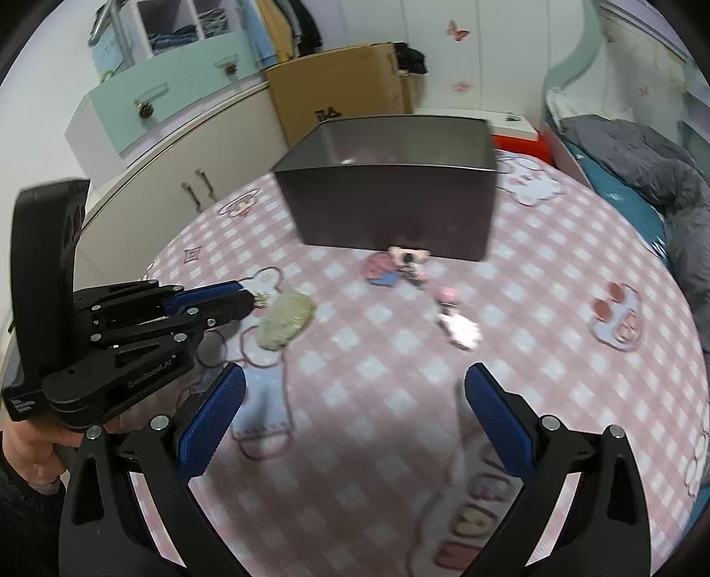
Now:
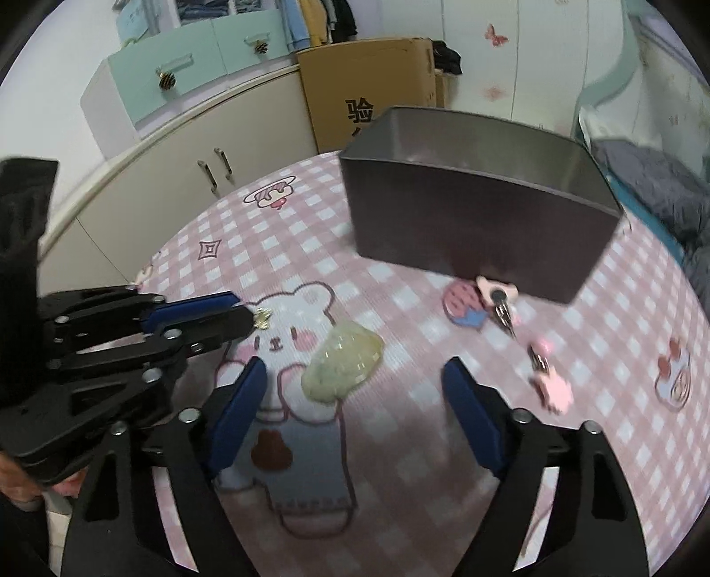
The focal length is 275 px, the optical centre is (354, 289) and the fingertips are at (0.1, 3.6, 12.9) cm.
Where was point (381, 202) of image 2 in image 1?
[313, 200]
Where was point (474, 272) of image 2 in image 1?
[388, 243]
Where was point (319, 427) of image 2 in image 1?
[268, 368]
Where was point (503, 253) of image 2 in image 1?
[414, 225]
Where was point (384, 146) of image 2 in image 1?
[320, 155]
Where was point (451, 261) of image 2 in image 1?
[373, 238]
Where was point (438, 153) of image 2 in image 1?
[373, 153]
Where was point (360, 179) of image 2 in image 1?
[294, 185]
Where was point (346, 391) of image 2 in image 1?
[286, 340]
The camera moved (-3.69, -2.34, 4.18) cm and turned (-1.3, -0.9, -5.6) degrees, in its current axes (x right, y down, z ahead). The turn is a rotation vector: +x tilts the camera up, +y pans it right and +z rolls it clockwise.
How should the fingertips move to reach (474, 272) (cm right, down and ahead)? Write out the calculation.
Match in image 1: (388, 243)
Lens distortion: too large to triangulate
Estimated depth ≈ 14.1 cm
Right of the camera ≈ 6.6 cm
Down from the camera ≈ -0.9 cm
From the fingertips = (right, down, depth) - fingertips = (6.6, -0.9, 14.1) - (0.1, 3.6, 12.9) = (6.5, -4.5, 1.2) cm
Is that point where the fingertips would close? no
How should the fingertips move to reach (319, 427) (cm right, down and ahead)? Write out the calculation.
Match in image 1: (268, 368)
Lens distortion: too large to triangulate
Estimated depth ≈ 11.1 cm
Right of the camera ≈ -1.6 cm
Down from the camera ≈ 6.2 cm
From the fingertips = (right, down, depth) - fingertips = (-1.6, 6.2, 11.1) - (0.1, 3.6, 12.9) = (-1.7, 2.6, -1.8) cm
Is that point where the fingertips would close? no
